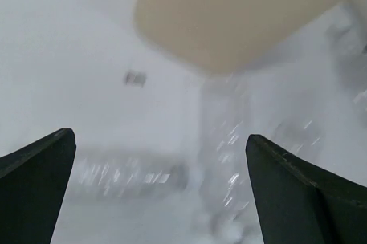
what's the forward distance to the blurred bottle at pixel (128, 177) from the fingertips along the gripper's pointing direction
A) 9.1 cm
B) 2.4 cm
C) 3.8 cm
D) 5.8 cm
A)
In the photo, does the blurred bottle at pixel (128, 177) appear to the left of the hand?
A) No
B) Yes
B)
